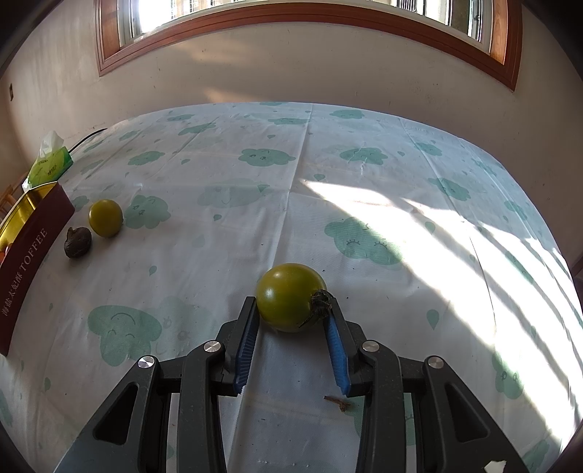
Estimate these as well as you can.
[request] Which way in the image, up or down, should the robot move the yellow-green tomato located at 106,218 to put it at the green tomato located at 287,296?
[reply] down
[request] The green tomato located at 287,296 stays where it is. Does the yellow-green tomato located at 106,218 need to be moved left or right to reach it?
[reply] right
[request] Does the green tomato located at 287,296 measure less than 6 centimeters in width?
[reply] yes
